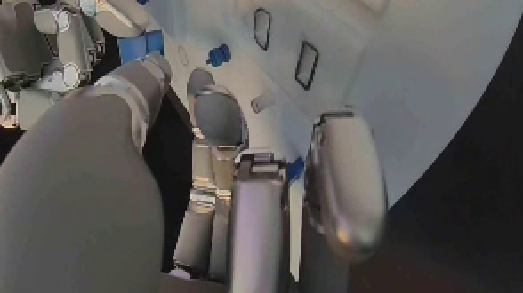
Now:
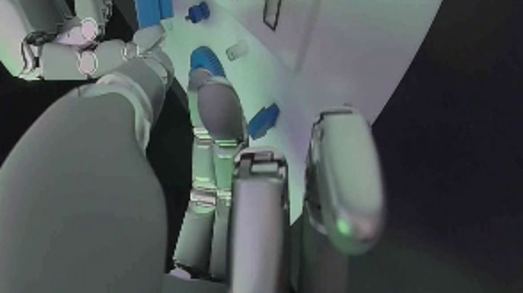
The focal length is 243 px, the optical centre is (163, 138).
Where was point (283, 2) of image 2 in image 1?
[320, 63]
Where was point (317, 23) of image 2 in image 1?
[355, 89]
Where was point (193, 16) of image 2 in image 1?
[213, 60]
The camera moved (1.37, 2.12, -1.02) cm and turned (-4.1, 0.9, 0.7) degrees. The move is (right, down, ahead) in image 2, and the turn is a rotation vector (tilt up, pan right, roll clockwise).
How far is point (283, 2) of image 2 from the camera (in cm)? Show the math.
In image 1: (320, 63)
Lens distortion: too large to triangulate
Depth by eye ≈ 12.2 cm
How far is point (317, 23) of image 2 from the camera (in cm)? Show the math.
In image 1: (355, 89)
Lens distortion: too large to triangulate
Depth by eye ≈ 11.1 cm
